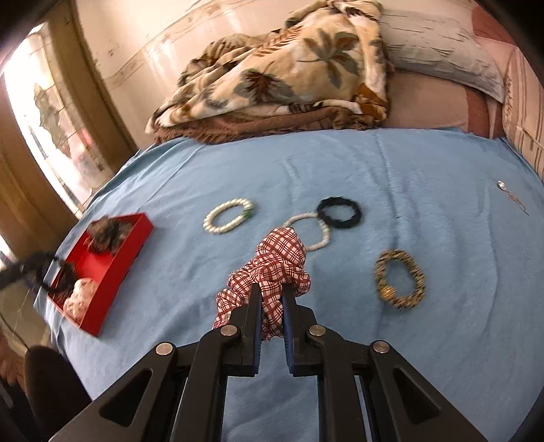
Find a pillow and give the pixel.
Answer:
(442, 51)

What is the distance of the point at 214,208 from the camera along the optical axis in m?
0.33

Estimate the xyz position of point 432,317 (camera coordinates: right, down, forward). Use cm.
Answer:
(14.9, 7.3, 13.6)

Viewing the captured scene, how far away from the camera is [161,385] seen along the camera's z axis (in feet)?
0.16

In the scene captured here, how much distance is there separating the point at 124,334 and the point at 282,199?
29.5 cm

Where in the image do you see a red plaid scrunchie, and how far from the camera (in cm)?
(275, 265), 12.4 cm

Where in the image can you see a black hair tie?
(340, 213)

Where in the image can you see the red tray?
[112, 258]

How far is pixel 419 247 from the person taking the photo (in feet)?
0.61

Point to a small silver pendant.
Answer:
(510, 194)

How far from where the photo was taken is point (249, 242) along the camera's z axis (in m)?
0.26

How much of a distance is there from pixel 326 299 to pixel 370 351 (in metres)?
0.12

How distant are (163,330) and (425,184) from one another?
0.40 m

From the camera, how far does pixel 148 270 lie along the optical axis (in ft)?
0.91

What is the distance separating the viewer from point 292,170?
349 millimetres

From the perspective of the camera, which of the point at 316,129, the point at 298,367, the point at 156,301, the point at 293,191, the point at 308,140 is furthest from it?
the point at 316,129

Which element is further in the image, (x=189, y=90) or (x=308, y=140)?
(x=189, y=90)

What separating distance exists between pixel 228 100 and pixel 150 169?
34.2cm

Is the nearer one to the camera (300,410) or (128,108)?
(300,410)

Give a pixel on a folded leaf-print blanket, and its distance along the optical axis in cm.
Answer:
[282,78], 37.4 cm

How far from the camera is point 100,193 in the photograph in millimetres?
623

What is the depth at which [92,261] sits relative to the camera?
0.33 meters

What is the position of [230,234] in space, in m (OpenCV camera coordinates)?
(-0.052, -0.002, 0.282)
